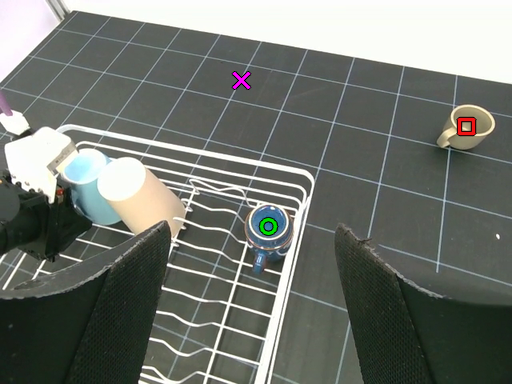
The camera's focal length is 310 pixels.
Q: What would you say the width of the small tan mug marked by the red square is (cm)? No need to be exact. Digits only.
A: 6
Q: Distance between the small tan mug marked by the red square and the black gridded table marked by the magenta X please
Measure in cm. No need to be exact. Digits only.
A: 44
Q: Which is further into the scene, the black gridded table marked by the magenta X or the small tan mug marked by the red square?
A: black gridded table
